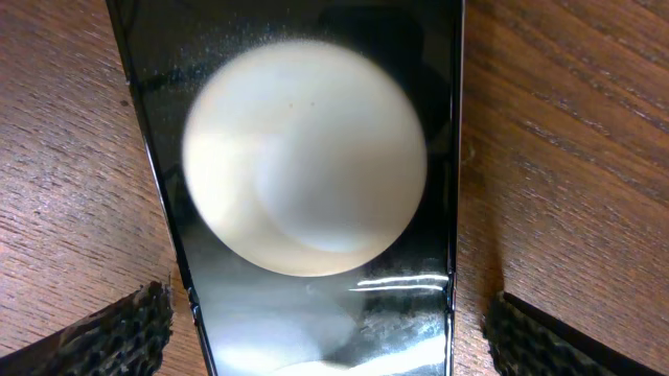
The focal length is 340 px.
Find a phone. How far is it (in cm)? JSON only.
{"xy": [361, 320], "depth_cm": 10.6}
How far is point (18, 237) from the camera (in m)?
0.108
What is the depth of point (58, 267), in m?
0.111
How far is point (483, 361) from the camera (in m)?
0.114
